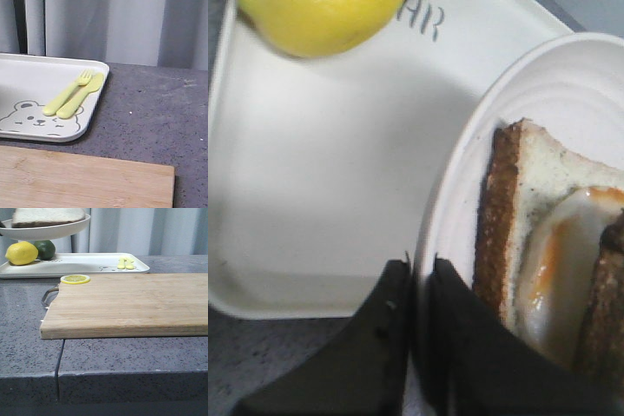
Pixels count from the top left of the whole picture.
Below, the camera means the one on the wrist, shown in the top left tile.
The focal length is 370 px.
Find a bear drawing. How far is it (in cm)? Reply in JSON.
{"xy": [39, 117], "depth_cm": 53.1}
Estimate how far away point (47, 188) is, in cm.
38.4
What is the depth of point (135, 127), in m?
0.524
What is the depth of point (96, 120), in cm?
53.6
